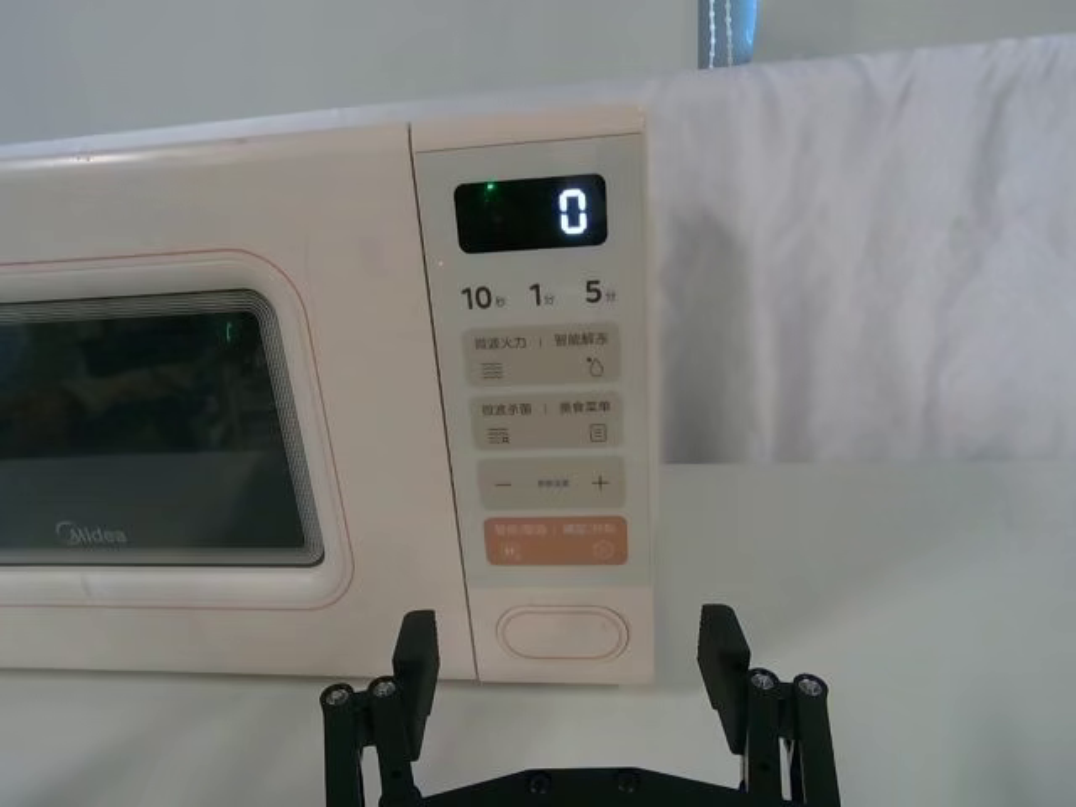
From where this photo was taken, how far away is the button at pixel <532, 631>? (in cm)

~28.9cm

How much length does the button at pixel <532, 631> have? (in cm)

~5.6cm

